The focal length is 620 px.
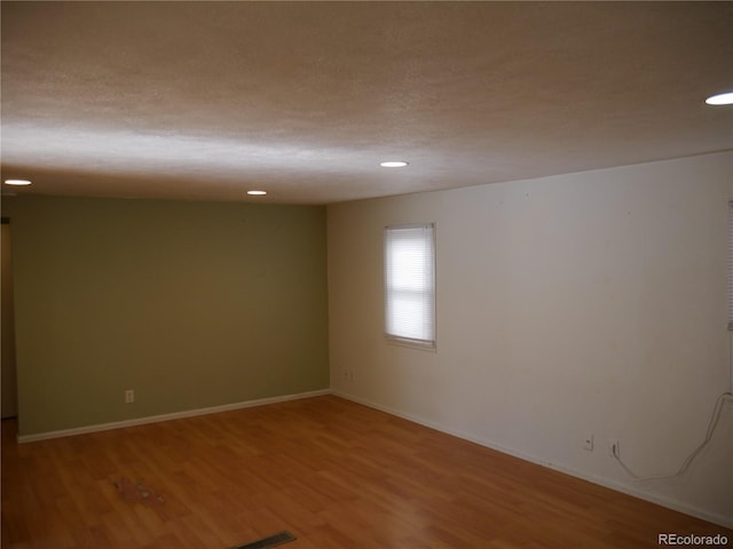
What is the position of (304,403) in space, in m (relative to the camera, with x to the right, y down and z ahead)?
(-0.69, 1.43, 6.86)

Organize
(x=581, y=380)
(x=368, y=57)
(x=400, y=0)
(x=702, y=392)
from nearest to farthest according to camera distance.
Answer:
(x=400, y=0) → (x=368, y=57) → (x=702, y=392) → (x=581, y=380)

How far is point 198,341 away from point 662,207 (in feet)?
14.8

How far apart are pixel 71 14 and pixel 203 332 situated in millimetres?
5287

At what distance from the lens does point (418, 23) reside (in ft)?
4.74

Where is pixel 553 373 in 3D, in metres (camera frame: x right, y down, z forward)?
(1.40, 0.74, 4.62)

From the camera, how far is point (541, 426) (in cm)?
473

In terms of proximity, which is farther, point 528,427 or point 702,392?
point 528,427

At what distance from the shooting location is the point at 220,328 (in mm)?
6516

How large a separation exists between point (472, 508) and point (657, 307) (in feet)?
5.74

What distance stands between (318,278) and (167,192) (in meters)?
2.22

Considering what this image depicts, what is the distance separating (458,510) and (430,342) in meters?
2.03

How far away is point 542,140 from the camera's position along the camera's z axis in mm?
3045

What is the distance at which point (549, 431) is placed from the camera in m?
4.68

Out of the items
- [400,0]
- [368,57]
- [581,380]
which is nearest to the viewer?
[400,0]

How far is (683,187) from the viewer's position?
149 inches

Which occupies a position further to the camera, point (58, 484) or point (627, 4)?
point (58, 484)

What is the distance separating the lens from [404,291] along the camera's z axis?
605cm

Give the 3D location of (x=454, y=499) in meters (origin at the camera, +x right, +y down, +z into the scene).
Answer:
(0.58, 1.50, 4.12)

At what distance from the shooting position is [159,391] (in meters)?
6.19

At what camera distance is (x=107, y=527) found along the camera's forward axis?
377cm

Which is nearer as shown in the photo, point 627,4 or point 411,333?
point 627,4

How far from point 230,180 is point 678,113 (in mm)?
3040
